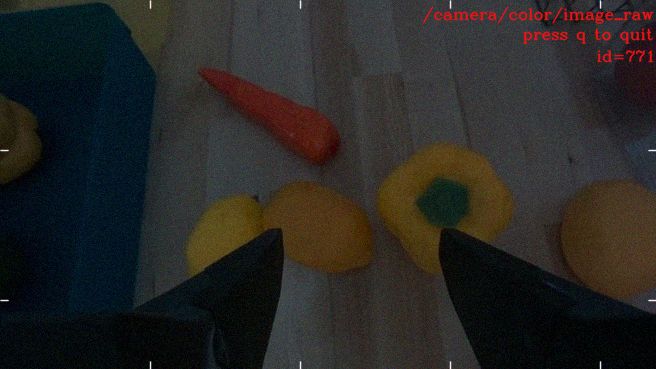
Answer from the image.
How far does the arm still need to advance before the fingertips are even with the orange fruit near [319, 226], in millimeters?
92mm.

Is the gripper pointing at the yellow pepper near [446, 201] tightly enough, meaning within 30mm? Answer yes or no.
No.

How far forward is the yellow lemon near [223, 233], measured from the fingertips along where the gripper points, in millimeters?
100mm.

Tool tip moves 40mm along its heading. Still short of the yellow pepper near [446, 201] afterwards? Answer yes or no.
Yes.

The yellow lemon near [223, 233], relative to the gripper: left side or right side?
Left.

